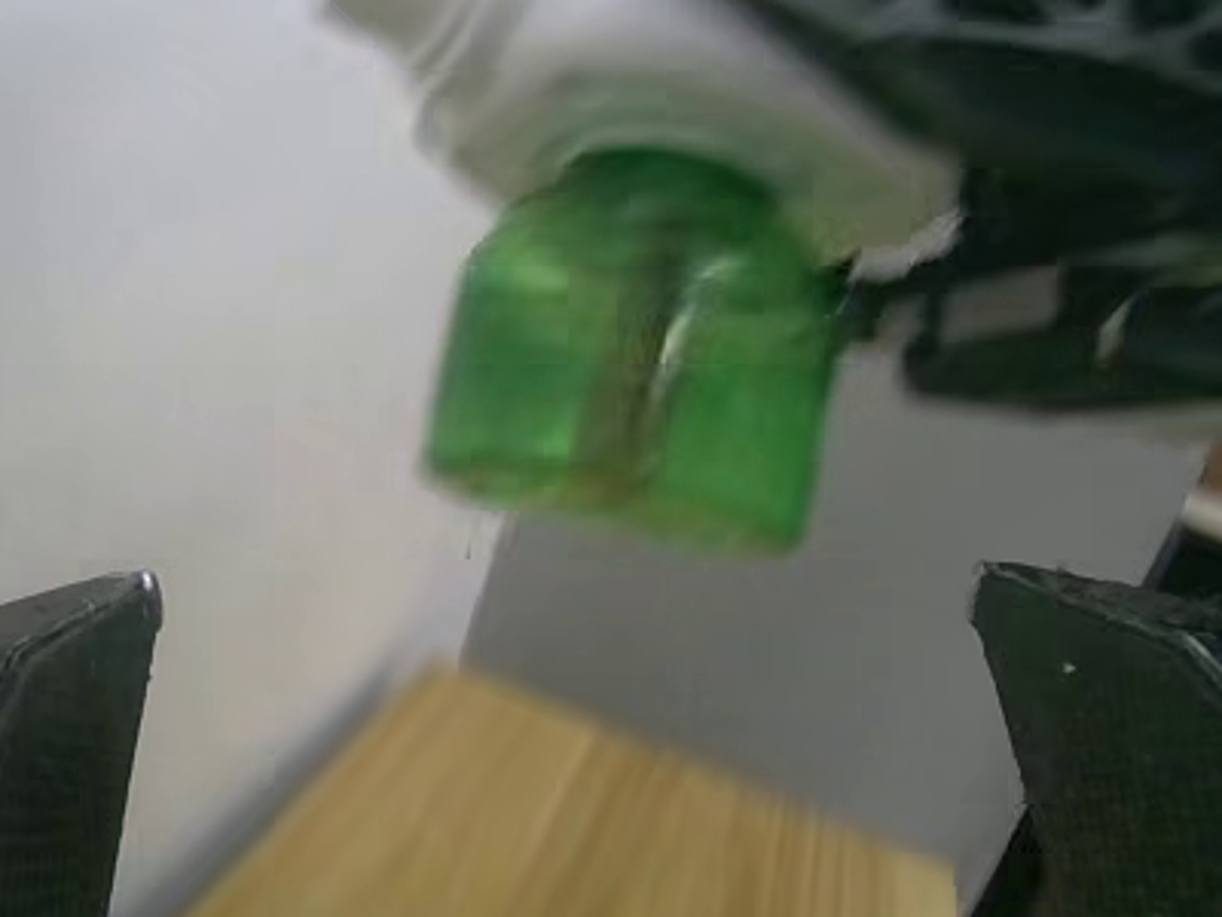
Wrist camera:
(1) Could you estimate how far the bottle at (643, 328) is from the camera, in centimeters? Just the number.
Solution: 11.6
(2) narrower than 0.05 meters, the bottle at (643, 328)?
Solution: yes
